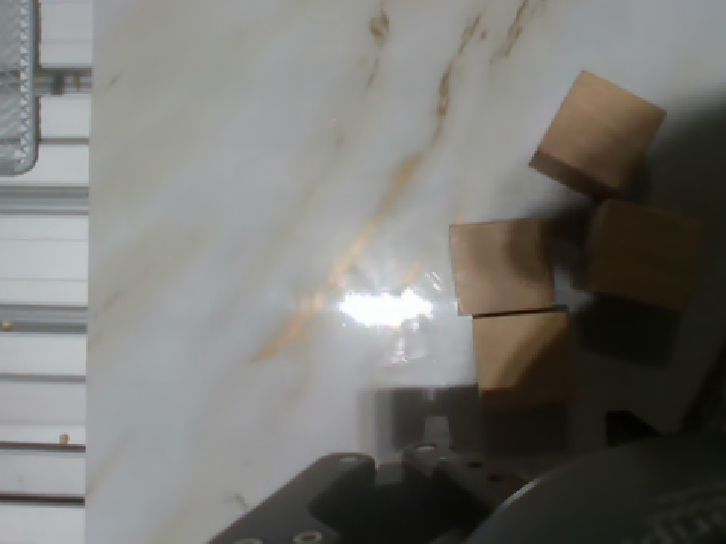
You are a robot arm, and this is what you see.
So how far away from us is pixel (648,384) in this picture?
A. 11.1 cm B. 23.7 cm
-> B. 23.7 cm
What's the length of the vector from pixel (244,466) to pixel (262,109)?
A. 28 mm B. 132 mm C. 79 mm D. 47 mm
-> B. 132 mm
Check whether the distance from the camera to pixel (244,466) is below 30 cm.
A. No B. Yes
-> B. Yes
